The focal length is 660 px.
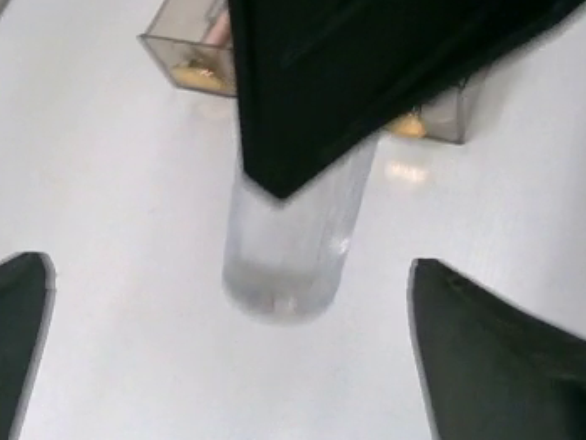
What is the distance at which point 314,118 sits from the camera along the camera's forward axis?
0.447 ft

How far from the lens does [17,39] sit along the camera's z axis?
613mm

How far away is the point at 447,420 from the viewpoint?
4.93 inches

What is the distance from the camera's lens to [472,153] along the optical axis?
0.439 m

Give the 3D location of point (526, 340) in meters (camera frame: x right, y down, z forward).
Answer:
(0.034, 0.017, 0.097)

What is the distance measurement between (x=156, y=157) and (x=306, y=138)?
15.07 inches

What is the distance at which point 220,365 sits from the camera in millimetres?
421

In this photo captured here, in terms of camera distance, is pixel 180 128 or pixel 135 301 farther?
pixel 180 128

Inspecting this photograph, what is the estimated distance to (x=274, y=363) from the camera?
1.355ft

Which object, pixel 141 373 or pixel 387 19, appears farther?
pixel 141 373

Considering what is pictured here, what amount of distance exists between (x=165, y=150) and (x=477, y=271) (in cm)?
24.9

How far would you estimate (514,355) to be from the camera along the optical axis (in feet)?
0.308

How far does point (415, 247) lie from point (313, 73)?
1.003ft

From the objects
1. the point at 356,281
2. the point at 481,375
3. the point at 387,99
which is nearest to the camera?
the point at 481,375

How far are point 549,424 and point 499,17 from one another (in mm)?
65

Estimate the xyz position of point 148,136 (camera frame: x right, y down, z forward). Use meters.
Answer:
(-0.115, -0.066, 0.517)

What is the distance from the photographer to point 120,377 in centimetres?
43.5

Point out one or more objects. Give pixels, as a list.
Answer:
- clear box (192, 37)
